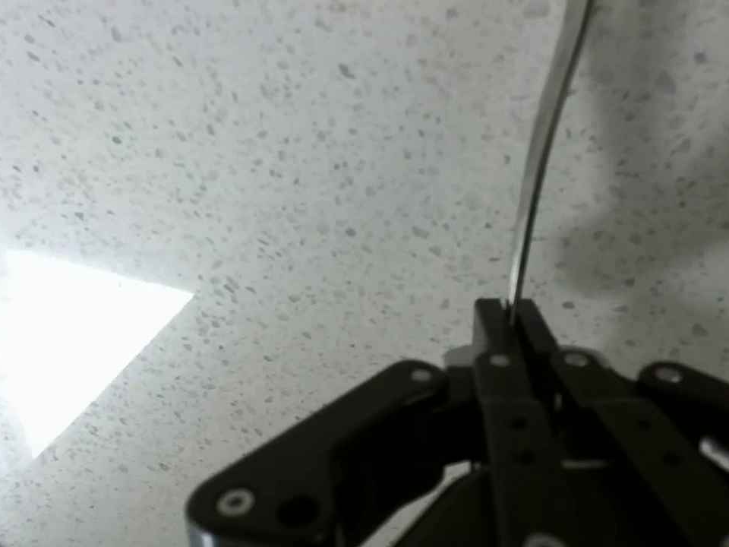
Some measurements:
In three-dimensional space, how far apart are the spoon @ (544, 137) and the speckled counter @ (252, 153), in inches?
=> Roughly 3.5 inches in a straight line.
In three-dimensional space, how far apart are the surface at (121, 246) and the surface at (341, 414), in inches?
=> Roughly 5.6 inches in a straight line.
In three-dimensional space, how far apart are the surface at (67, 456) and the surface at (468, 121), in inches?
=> Roughly 10.7 inches in a straight line.
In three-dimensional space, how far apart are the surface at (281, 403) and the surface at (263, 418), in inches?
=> Roughly 0.6 inches in a straight line.
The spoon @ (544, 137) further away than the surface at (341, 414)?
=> yes
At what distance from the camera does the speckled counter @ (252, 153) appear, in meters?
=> I'd estimate 0.179 meters.
